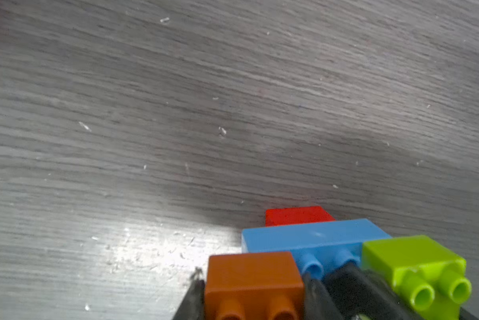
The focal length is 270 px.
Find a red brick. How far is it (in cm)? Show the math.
Location: (296, 215)
Edge pixels: (265, 218), (329, 214)
Size in pixels = √((329 − 265)² + (218 − 214)²) = 64 px
Real size ≈ 3.4 cm
Distance from the camera = focal length × real size ÷ size in pixels = 270 × 3.4 ÷ 64 = 14.3 cm
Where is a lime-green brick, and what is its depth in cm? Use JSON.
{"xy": [420, 274], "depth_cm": 9.1}
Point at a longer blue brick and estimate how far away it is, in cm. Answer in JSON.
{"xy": [313, 240], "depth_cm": 10.4}
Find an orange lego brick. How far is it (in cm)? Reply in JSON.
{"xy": [252, 312], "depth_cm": 7.6}
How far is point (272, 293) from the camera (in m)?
0.08
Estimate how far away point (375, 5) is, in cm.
13.9
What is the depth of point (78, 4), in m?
0.11
